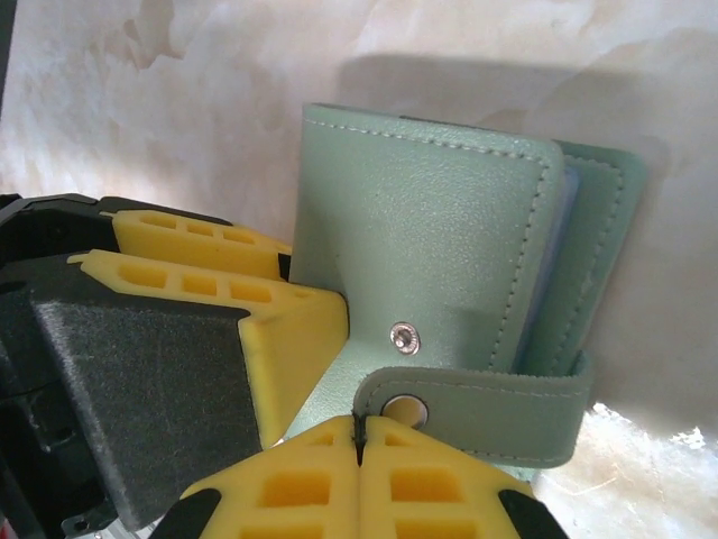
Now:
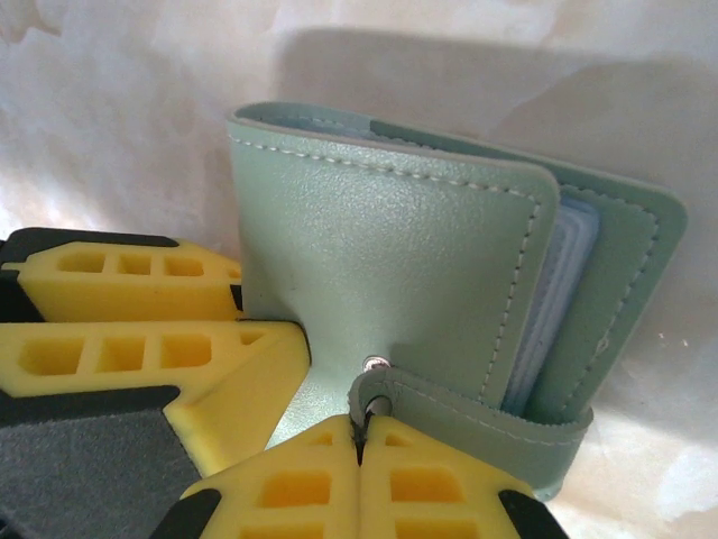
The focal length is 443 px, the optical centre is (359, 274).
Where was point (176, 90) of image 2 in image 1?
[270, 95]
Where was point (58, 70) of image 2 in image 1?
[174, 86]
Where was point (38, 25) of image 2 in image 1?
[166, 52]
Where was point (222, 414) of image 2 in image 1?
[282, 335]
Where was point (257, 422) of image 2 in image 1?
[308, 359]
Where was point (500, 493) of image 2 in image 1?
on the gripper
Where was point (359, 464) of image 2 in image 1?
on the gripper
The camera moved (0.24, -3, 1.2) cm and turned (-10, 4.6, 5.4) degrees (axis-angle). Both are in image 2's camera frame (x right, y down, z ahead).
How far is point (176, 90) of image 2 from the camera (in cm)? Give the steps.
In image 1: (270, 95)
Lens distortion: small
Without the rotation = (270, 95) rotated by (10, -4.6, -5.4) degrees = (200, 4)
Shift in y = 4 - 90 = -86 px
Pixels from centre = 4 - 274 = -270 px
Depth = (focal length * move down - pixels from centre * move ahead) / shift = (443 * (-3) - (-270) * 1.2) / (-86) = (-1329 - (-324)) / (-86) = -1005 / (-86) = 11.7 cm
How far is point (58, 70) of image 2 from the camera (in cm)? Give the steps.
In image 1: (174, 86)
Lens distortion: small
Without the rotation = (174, 86) rotated by (10, -4.6, -5.4) degrees = (87, -1)
Shift in y = -1 - 70 = -71 px
Pixels from centre = -1 - 274 = -275 px
Depth = (focal length * move down - pixels from centre * move ahead) / shift = (443 * (-3) - (-275) * 1.2) / (-71) = (-1329 - (-330)) / (-71) = -999 / (-71) = 14.1 cm
